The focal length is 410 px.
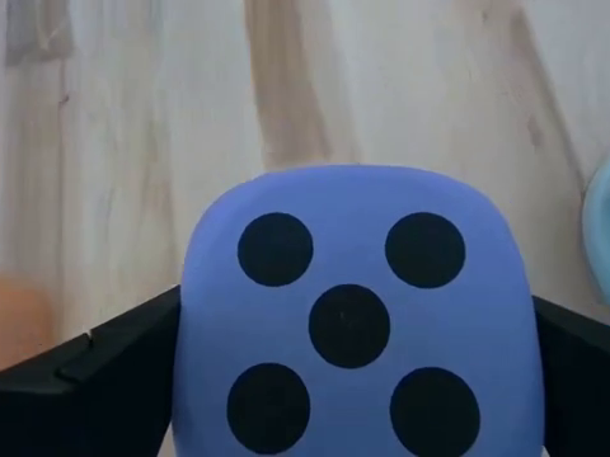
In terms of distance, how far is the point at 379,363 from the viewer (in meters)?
0.08

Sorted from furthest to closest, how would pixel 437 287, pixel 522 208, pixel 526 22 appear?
pixel 526 22
pixel 522 208
pixel 437 287

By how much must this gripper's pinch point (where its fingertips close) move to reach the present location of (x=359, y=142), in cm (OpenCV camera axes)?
(1.3, -5.8, 7.7)

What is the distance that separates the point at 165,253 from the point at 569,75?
0.647ft

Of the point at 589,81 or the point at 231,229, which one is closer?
the point at 231,229

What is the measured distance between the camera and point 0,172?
7.96 inches

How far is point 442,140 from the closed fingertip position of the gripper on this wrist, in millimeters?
106

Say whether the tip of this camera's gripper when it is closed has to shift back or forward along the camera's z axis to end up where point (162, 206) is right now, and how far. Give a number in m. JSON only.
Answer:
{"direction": "forward", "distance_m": 0.079}

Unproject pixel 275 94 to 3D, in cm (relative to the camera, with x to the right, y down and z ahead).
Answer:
(-1.4, -6.4, 19.7)

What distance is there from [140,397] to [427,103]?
0.545 feet

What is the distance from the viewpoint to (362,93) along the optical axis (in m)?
0.19

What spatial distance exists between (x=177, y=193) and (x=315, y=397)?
135 mm

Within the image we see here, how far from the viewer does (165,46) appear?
8.33 inches

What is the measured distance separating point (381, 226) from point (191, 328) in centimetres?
4.4

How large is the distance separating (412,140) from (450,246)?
0.11 meters

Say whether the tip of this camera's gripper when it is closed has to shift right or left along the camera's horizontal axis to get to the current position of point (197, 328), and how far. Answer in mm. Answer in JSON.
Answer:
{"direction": "left", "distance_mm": 33}

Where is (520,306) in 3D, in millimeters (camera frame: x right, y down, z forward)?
(43, 16, 81)

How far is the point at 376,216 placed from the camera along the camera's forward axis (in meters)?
0.09

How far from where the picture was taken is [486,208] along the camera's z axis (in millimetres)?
87

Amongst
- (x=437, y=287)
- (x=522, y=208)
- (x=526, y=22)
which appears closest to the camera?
(x=437, y=287)

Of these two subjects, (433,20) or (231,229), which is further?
(433,20)

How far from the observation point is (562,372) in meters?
0.08

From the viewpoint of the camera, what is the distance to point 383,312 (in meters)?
0.08

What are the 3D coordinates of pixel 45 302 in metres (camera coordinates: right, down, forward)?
(-0.114, 0.033, 0.181)

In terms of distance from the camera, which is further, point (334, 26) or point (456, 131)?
point (334, 26)

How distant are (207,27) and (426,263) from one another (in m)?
0.19

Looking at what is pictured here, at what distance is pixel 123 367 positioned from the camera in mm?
69
